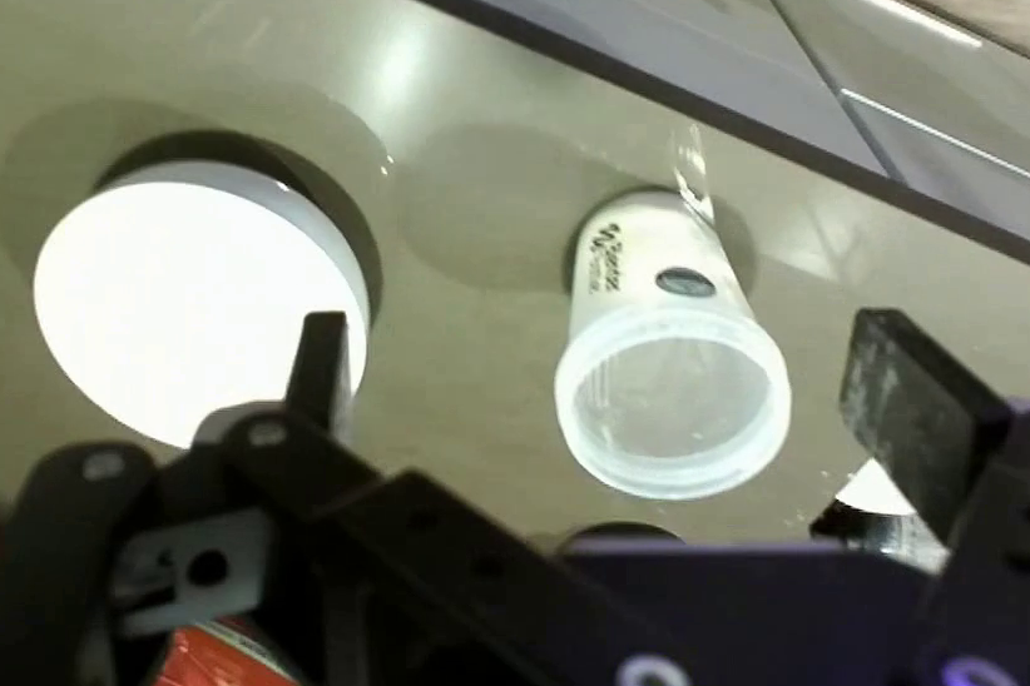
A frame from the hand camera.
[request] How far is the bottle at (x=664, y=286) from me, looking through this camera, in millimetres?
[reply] The depth is 376 millimetres.
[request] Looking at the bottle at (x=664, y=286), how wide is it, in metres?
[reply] 0.09 metres, roughly.
